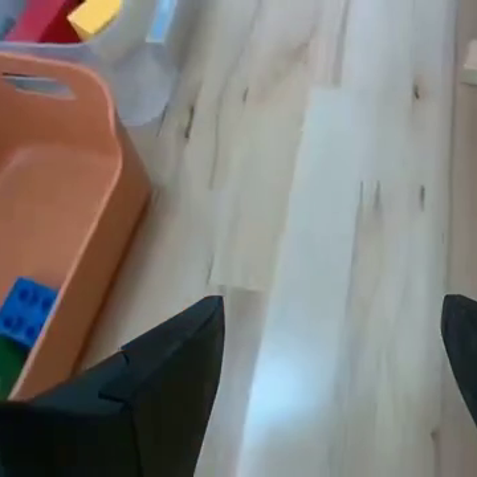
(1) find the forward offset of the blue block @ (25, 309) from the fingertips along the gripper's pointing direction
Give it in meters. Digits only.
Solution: 0.114
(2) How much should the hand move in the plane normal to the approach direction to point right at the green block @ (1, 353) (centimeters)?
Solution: left: 16.6, then down: 7.7
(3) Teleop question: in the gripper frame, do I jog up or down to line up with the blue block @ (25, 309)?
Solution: down
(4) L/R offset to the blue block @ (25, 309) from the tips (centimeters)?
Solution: left: 16.0
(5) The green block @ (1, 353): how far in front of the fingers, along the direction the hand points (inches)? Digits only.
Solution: 3.8
